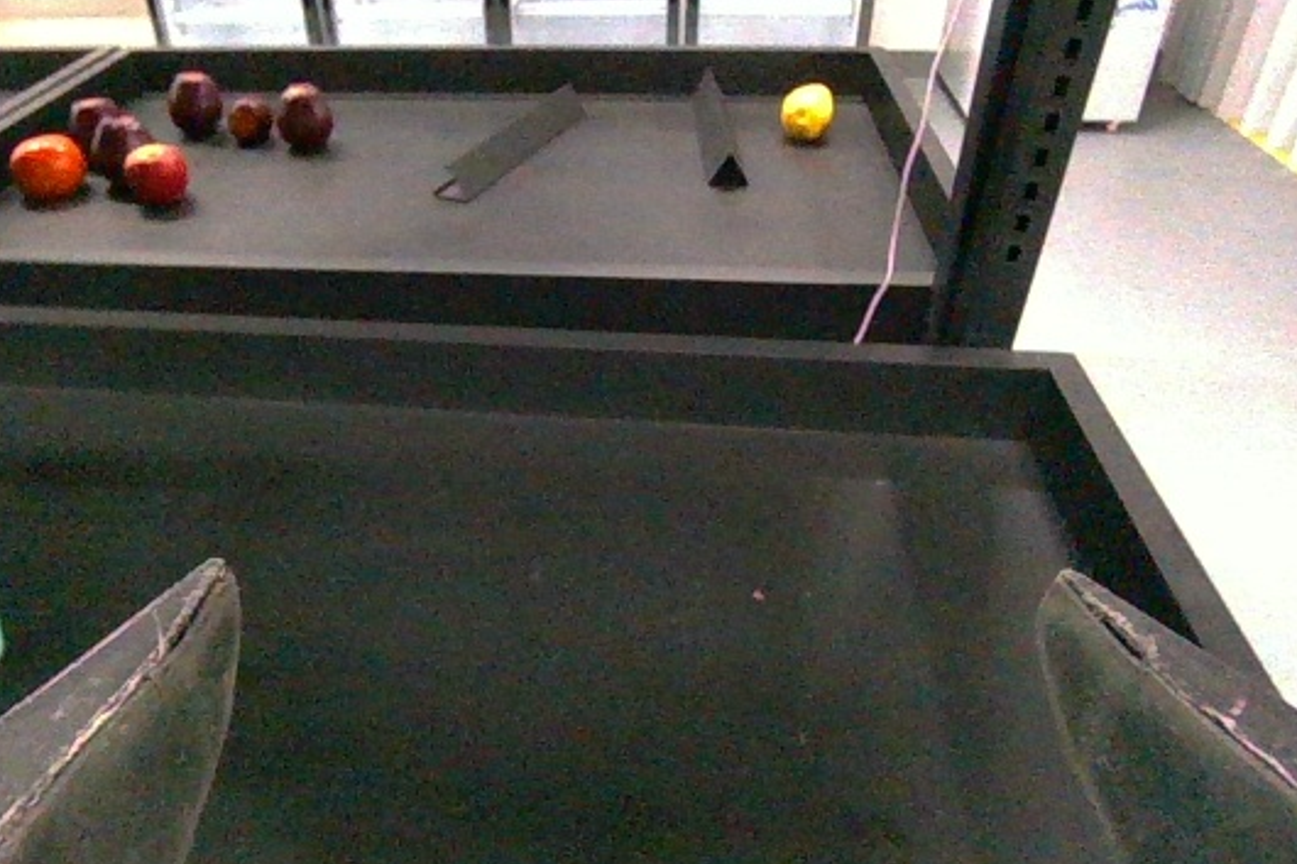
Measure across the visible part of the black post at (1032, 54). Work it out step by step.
Real size ≈ 7.4 cm
Endpoints: (988, 41), (1095, 74)
Size in the image = sqrt((1095 - 988)^2 + (74 - 41)^2) = 112 px
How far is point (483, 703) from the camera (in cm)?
58.0
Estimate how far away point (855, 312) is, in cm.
86.1
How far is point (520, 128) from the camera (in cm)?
135.7
